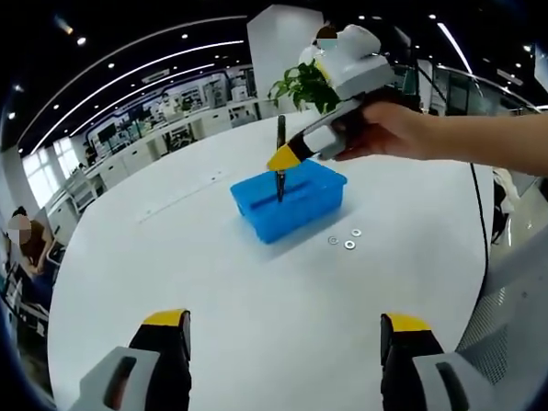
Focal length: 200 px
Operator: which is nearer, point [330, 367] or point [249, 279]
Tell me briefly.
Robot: Looks like point [330, 367].
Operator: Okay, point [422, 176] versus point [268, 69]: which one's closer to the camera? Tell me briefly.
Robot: Should be point [422, 176].
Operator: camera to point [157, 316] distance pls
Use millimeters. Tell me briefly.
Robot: Its depth is about 81mm.
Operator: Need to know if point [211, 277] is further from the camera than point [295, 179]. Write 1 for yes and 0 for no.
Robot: 0
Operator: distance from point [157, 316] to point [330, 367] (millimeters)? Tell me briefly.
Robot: ~163mm
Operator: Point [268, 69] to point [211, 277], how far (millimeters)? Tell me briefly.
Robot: The distance is about 3041mm.
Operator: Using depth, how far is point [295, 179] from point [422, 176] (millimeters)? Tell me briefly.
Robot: 314mm
